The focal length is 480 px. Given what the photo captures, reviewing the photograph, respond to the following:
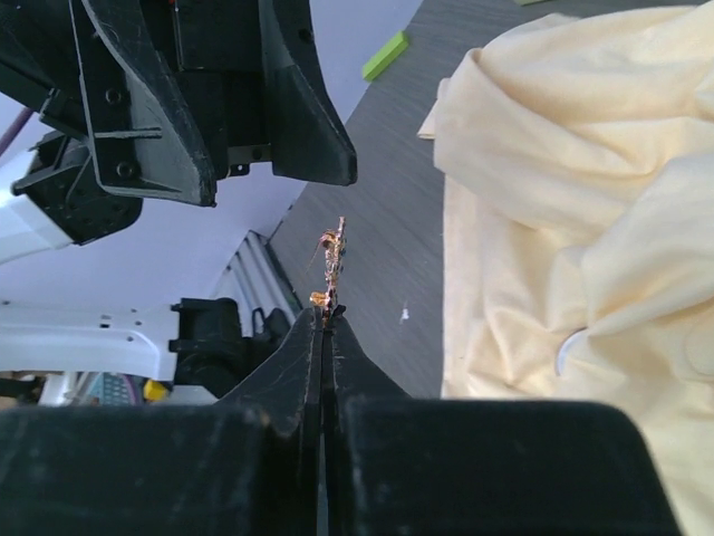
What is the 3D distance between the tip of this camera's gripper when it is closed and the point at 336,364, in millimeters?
52

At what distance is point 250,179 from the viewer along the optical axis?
2.437ft

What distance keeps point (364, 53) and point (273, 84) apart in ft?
1.76

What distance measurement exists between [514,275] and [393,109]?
326 millimetres

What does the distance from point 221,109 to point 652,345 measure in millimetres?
244

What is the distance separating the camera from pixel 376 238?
1.762 ft

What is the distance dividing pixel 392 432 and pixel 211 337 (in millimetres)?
465

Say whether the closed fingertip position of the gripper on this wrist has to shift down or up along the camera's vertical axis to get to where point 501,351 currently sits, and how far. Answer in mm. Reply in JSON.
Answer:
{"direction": "down", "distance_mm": 42}

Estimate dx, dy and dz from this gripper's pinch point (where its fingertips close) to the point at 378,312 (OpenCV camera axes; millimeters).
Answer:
(32, 27, 343)

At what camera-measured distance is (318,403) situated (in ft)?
0.26

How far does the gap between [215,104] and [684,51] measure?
0.937ft

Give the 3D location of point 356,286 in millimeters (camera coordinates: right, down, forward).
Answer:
(-1, 20, 535)

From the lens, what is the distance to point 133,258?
0.72 meters

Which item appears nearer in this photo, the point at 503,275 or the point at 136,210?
the point at 136,210

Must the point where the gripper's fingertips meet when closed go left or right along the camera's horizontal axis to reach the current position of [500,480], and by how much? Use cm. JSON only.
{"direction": "right", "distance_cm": 2.0}

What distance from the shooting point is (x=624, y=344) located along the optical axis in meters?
0.26

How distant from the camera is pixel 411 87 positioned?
58.7cm

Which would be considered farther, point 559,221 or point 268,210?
point 268,210

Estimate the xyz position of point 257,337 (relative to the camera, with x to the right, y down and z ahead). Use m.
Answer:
(-0.123, 0.086, 0.587)

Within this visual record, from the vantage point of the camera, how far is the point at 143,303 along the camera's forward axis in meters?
0.77

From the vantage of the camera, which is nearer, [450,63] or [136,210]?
[136,210]

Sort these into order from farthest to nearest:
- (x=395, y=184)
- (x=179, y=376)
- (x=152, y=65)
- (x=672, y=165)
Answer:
(x=395, y=184) → (x=179, y=376) → (x=672, y=165) → (x=152, y=65)

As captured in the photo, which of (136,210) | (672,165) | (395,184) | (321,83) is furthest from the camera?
(395,184)

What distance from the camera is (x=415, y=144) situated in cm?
54.0

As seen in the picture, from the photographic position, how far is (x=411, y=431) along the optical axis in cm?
3.3

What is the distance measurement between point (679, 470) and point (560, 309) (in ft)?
0.34

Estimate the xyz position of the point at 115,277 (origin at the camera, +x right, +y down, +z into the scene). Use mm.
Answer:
(-374, 15, 725)
